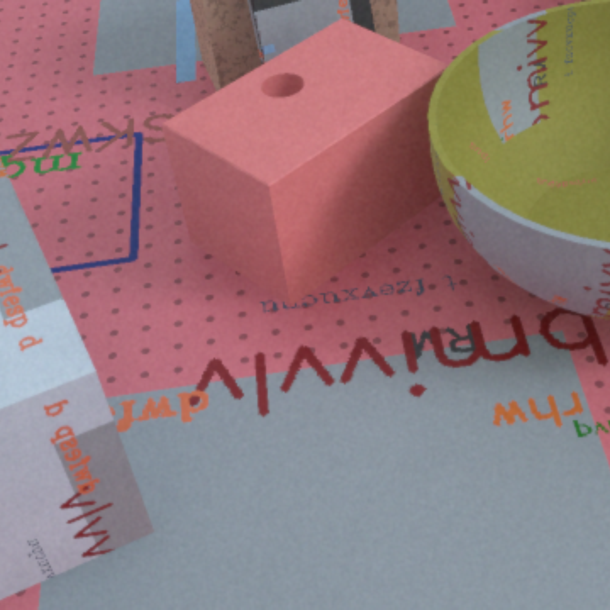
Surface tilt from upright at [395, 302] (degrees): 90 deg
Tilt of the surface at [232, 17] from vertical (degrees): 0 deg
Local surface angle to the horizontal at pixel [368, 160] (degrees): 90 deg
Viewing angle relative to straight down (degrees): 47 deg
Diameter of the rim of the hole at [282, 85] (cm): 1.4 centimetres
